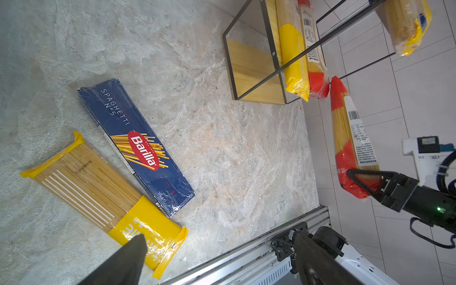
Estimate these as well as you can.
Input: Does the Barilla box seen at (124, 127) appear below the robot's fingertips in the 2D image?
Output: No.
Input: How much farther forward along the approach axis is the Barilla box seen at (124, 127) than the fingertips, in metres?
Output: 0.220 m ahead.
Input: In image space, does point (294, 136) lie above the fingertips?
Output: Yes.
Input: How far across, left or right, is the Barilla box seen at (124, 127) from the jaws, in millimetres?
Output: 182 mm to the left, approximately.
